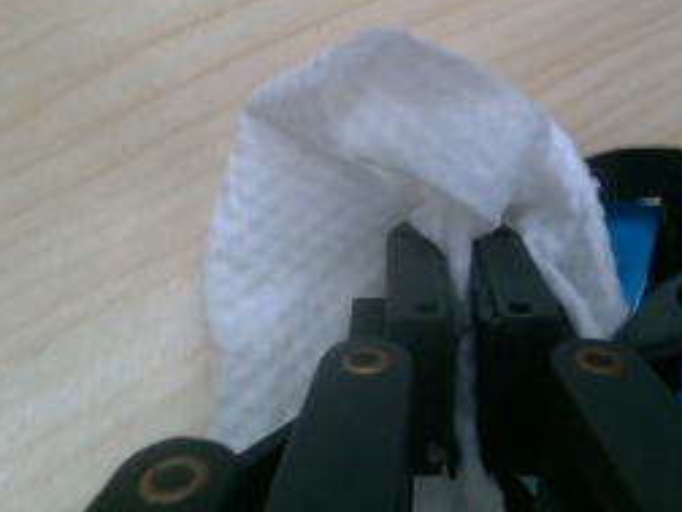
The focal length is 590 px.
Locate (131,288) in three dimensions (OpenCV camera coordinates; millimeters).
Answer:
(-36, 6, 107)

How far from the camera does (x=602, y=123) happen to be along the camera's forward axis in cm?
14.2

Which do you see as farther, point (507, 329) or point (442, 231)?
point (442, 231)

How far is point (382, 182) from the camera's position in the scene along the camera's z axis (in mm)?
96

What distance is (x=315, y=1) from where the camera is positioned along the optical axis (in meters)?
0.14

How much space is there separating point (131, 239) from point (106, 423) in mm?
32

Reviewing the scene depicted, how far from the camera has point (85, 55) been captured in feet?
0.39

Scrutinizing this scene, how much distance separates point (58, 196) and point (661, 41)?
15.7cm

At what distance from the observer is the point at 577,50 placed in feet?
0.49

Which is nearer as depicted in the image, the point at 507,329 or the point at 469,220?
the point at 507,329

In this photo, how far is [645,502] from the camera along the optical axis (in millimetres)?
45

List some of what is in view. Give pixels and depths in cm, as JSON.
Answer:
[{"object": "white wipe", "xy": [361, 190], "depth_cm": 9.6}]

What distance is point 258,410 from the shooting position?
93mm

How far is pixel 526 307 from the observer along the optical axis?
7.0 cm

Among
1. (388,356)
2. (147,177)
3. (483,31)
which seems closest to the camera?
(388,356)

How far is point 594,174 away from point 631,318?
0.03m

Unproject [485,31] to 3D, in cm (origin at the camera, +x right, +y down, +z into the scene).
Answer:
(3.7, -5.7, 14.4)

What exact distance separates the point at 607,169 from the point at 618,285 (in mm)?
19
